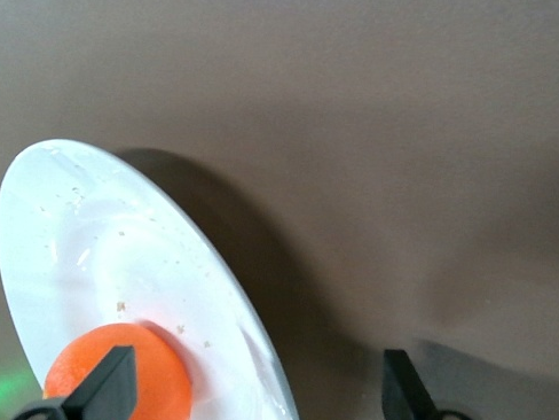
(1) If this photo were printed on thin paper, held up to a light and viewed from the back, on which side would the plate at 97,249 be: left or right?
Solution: Right
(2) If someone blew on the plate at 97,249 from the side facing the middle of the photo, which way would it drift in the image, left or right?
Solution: Left
